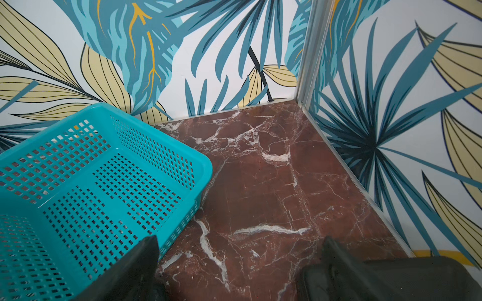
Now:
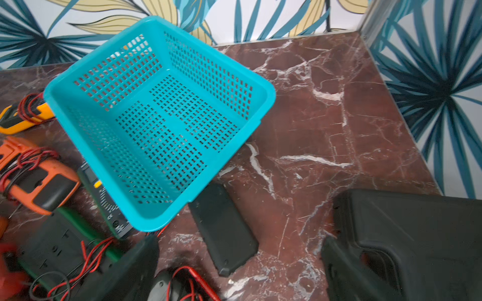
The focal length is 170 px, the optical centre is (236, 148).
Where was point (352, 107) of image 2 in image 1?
[300, 166]
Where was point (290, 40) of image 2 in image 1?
[238, 111]
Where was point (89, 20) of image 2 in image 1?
[36, 110]
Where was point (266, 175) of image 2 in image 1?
[218, 259]
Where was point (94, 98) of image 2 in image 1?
[17, 190]
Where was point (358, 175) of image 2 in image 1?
[318, 241]
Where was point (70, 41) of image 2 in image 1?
[12, 130]
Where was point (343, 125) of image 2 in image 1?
[294, 185]
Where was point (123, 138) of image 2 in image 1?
[45, 237]
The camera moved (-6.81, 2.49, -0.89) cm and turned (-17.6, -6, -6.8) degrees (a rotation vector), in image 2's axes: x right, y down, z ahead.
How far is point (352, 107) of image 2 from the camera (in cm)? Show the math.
Match in image 1: (300, 166)
Lens distortion: small
With the camera's turn undone = (300, 166) rotated by (17.6, 6, 6.8) degrees = (322, 122)
Disparity in x = 322 − 352 = -30 px
Pixels from centre = 322 − 236 = 86 px
Depth = (focal length × move right − pixels from centre × move ahead) / disparity = (170 × (-6.81) − 86 × (-0.89)) / (-30) = (-1157.7 − (-76.54)) / (-30) = -1081.16 / (-30) = 36.0 cm
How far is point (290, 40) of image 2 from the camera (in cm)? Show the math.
Match in image 1: (238, 111)
Lens distortion: small, but non-square pixels can throw off triangulation
Depth by eye ≈ 46.1 cm
